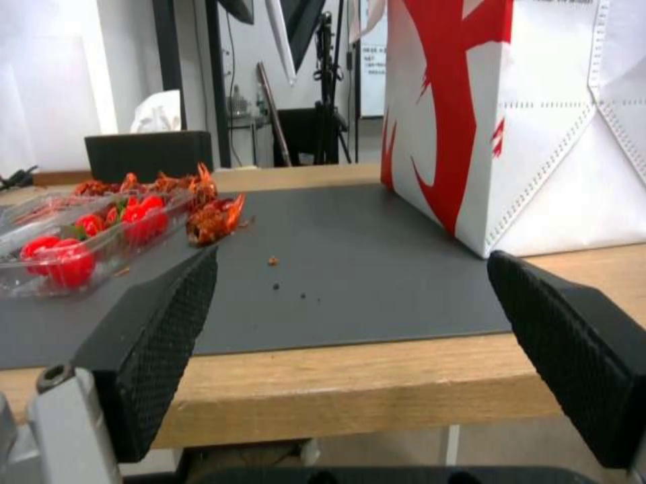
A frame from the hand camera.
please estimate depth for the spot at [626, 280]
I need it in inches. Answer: 9.4
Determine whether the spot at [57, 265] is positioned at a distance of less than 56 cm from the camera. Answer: yes
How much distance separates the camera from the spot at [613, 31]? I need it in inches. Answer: 10.0
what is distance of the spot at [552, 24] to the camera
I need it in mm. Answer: 247
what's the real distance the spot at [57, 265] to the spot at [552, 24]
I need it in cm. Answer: 40.2
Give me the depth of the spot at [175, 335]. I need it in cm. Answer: 9.1
